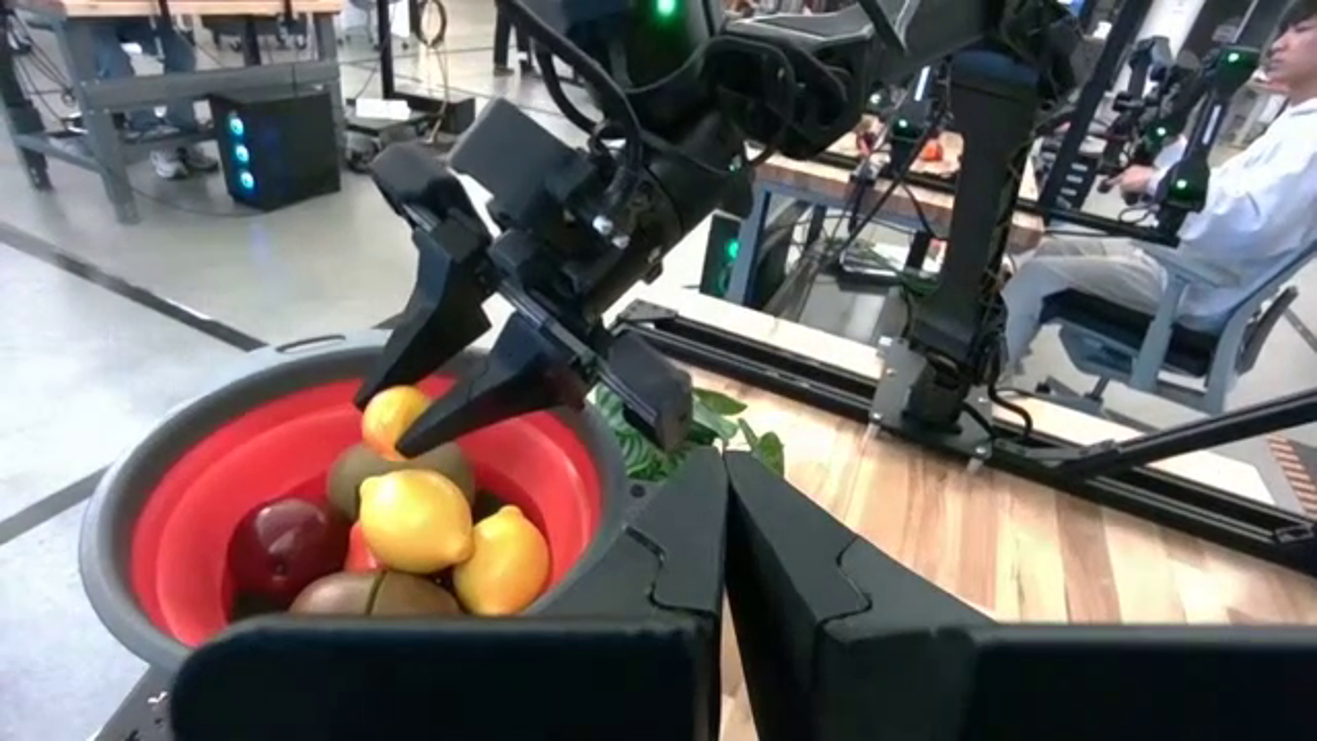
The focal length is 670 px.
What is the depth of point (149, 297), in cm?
233.8
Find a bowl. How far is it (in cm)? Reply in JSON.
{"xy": [243, 449], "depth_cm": 30.4}
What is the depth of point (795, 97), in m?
0.298
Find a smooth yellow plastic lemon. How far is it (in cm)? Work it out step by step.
Position in the image: (414, 503)
Endpoints: (361, 521), (470, 521)
Size in pixels = 470 − 361 = 109 px
Physical size ≈ 4.4 cm
Depth = focal length × physical size ÷ size in pixels = 670 × 4.4 ÷ 109 = 27.0 cm
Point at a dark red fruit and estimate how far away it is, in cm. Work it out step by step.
Position in the image: (291, 536)
Endpoints: (235, 532), (340, 569)
Size in pixels = √((340 − 235)² + (569 − 532)²) = 111 px
Physical size ≈ 4.6 cm
Depth = focal length × physical size ÷ size in pixels = 670 × 4.6 ÷ 111 = 27.8 cm
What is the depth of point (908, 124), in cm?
174.5
